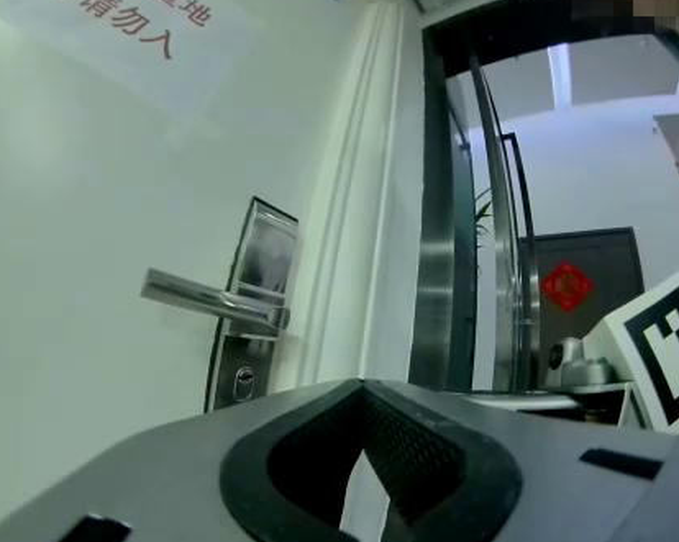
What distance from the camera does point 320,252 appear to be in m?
0.315

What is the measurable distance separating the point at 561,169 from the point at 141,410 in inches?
195.10

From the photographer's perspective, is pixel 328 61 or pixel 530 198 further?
pixel 530 198

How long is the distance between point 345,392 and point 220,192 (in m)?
0.242

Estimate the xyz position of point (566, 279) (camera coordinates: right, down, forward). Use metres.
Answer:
(3.035, 0.134, 2.575)

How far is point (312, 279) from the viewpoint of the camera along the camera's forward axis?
30.5 centimetres

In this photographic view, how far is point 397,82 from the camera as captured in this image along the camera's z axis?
48.5 cm

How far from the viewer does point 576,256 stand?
8.396ft

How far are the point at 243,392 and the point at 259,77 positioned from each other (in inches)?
15.63

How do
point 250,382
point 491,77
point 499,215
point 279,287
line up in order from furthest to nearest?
point 491,77
point 499,215
point 279,287
point 250,382

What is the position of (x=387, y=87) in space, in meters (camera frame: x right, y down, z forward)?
(0.102, -0.402, 0.456)

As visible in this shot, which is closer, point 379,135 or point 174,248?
point 174,248

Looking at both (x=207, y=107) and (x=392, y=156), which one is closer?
(x=207, y=107)

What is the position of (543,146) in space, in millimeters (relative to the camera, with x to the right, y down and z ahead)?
(3481, -2134, 3169)

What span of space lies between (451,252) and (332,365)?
0.372 meters

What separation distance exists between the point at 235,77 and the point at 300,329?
1.080ft

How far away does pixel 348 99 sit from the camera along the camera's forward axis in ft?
1.295

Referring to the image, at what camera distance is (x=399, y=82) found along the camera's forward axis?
494 mm

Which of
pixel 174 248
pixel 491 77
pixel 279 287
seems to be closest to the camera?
pixel 174 248

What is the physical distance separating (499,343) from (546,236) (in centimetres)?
370.1

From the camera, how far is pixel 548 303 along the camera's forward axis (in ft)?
8.701

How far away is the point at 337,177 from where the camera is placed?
34.5cm

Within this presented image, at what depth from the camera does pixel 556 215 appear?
2842mm
